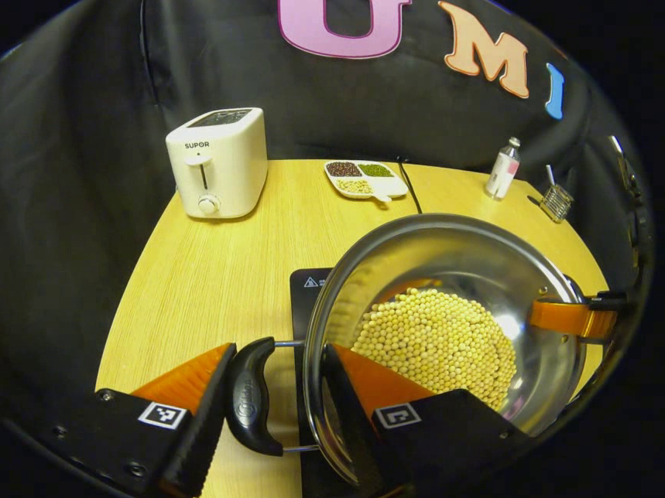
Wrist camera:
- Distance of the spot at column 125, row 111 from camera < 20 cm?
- No.
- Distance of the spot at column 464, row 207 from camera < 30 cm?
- No.
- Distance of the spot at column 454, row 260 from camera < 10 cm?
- No.
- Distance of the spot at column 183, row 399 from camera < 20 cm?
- Yes.
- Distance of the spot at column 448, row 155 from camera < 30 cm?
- No.
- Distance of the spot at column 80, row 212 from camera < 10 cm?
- No.
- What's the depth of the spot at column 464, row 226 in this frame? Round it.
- 19 cm.
